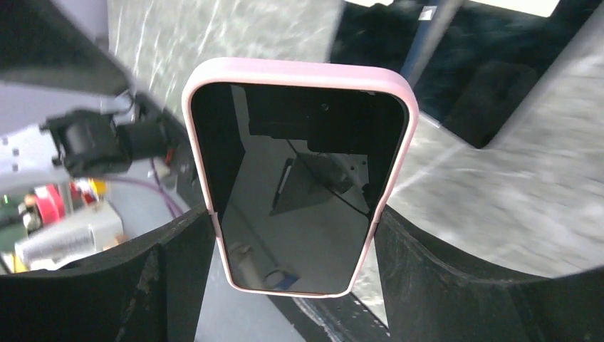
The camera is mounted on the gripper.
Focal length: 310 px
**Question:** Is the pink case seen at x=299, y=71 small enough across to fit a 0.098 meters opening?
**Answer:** Yes

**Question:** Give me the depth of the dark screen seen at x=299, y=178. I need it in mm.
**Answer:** Approximately 120 millimeters

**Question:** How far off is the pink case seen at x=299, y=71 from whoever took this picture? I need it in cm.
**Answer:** Approximately 9.2 centimeters

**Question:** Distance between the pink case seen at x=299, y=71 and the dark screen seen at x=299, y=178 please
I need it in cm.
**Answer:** Approximately 4.3 centimeters

